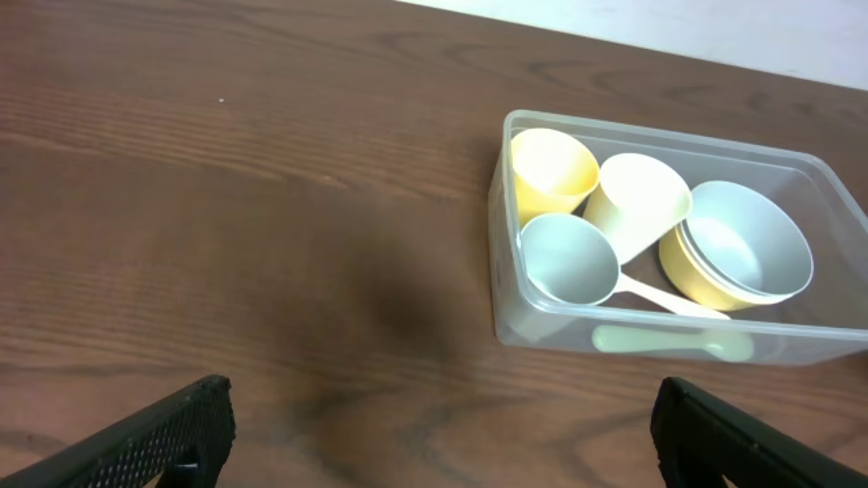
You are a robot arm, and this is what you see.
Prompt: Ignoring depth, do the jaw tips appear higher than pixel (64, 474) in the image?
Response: Yes.

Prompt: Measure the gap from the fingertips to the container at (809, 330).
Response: Roughly 0.327 meters.

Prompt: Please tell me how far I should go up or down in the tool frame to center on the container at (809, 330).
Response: 0.112 meters down.

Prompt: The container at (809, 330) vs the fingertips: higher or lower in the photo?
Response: Higher.

